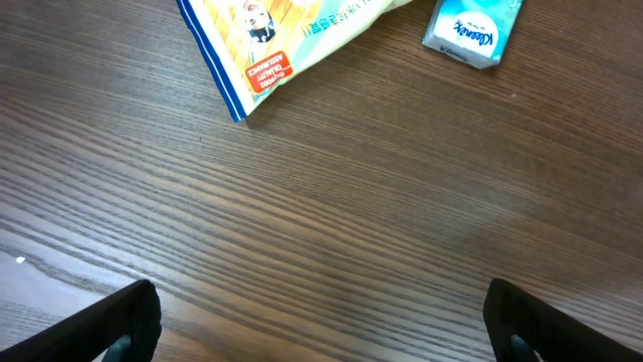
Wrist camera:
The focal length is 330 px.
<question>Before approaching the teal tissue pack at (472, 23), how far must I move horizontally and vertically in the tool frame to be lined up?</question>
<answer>10.3 cm right, then 7.2 cm up</answer>
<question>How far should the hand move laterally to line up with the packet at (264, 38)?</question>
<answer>3.5 cm left</answer>
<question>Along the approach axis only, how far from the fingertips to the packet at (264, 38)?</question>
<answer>Approximately 14.9 cm</answer>
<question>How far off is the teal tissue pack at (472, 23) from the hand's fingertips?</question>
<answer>Approximately 21.5 cm</answer>
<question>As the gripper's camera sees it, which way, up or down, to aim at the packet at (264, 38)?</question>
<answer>Up</answer>
